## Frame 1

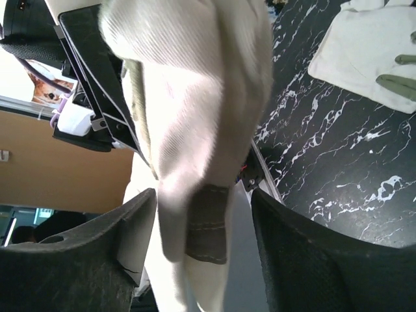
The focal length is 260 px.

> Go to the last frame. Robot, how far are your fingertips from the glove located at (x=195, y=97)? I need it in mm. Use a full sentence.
From the end effector fingertips to the glove located at (x=195, y=97) it is 85 mm.
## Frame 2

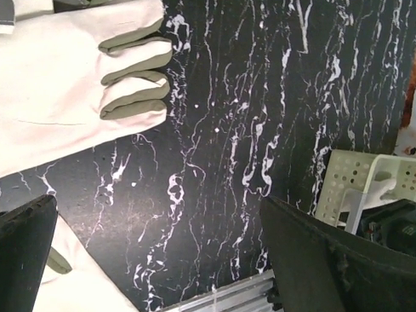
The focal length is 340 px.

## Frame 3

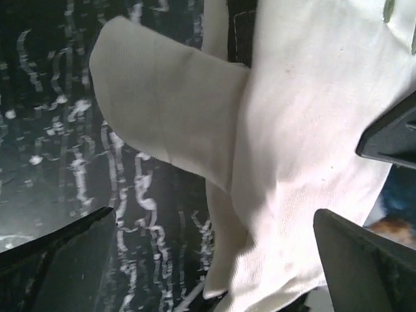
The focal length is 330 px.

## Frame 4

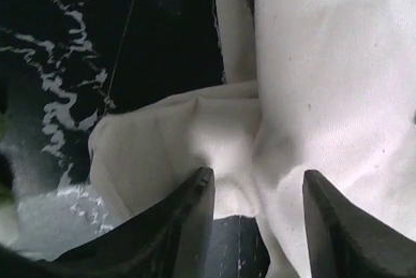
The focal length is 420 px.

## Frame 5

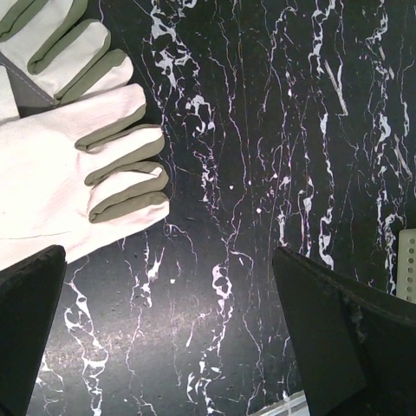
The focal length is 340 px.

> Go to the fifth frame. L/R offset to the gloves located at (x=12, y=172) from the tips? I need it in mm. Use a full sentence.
I need to move sideways to line up with the gloves located at (x=12, y=172), and the move is 132 mm left.
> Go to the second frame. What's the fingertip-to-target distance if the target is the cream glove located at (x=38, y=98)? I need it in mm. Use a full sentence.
The straight-line distance between the gripper tips and the cream glove located at (x=38, y=98) is 215 mm.
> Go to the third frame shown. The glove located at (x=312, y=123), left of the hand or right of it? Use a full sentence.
Horizontally, the glove located at (x=312, y=123) is offset from the gripper to the right.
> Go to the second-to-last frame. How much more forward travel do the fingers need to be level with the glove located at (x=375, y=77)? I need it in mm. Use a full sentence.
Along where the gripper points, the separation between its tips and the glove located at (x=375, y=77) is 31 mm.
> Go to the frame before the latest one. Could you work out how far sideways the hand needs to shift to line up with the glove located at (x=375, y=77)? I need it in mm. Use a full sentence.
Measured left/right from the fingertips, the glove located at (x=375, y=77) sits 43 mm right.
